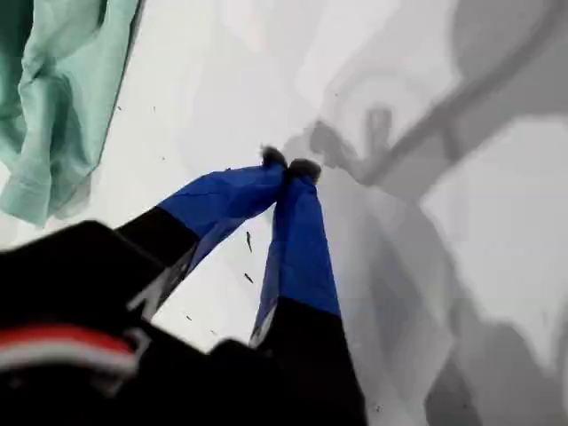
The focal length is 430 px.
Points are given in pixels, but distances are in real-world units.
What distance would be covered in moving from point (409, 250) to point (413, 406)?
0.064m

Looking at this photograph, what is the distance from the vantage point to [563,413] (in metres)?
0.141

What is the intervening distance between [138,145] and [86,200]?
0.079 m

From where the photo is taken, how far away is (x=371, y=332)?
185mm

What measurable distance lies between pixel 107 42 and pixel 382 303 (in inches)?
7.72

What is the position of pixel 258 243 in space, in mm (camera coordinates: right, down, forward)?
(-11, 15, 212)

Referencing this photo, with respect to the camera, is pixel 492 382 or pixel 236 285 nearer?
pixel 492 382

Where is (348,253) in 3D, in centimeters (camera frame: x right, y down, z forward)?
(2.9, 1.7, 18.6)

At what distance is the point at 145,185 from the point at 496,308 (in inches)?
7.58

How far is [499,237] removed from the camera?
14.4cm

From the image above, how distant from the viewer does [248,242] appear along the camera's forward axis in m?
0.216

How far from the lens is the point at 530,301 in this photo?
14.2 cm

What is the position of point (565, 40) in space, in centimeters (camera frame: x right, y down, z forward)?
(7.9, -4.8, 12.1)

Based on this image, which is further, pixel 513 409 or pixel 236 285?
pixel 236 285

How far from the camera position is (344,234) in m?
0.184

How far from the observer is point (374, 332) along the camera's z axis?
0.604ft

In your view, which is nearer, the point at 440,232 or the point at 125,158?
the point at 440,232

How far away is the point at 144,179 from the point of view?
0.843ft

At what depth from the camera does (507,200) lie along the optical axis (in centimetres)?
13.9

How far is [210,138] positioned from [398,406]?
14.7 centimetres

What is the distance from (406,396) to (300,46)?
0.147m
